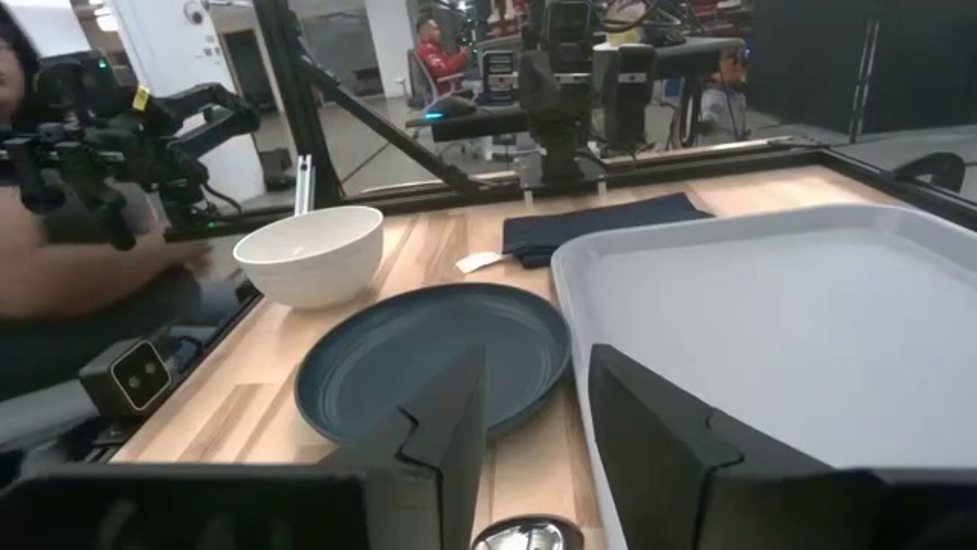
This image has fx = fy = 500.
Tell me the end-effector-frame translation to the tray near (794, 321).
right: 0.223m; down: 0.110m; forward: 0.249m
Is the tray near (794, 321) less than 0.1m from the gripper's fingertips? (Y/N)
N
